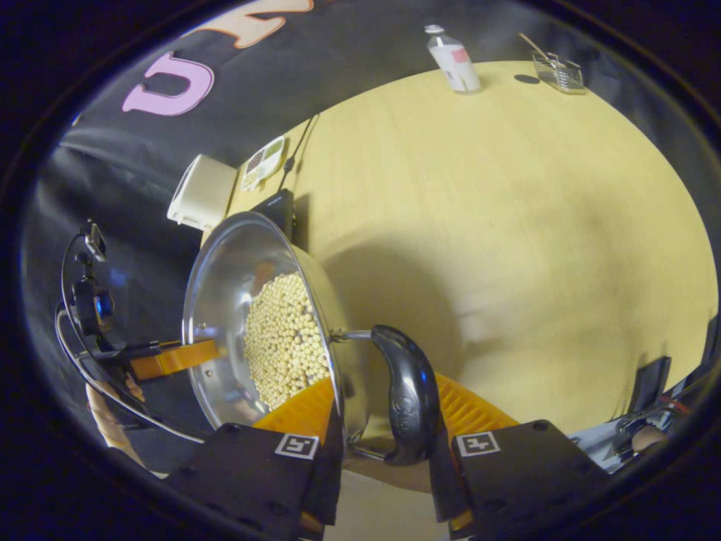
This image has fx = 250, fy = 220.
How far from the camera would you say the spot at pixel [335, 332] is (mm)?
Answer:
about 112 millimetres
How far from the camera would you say the spot at pixel [395, 349] is (mm)?
Answer:
about 95 millimetres
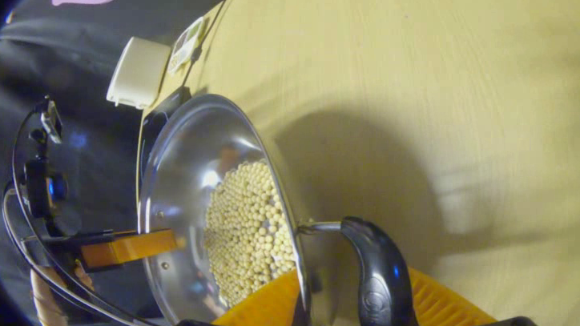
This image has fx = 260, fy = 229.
How far from the camera would you say the spot at pixel [234, 28] is (mm)?
Answer:
about 449 millimetres
How far from the camera would you say the spot at pixel [445, 2] is (mm)?
Answer:
about 177 millimetres
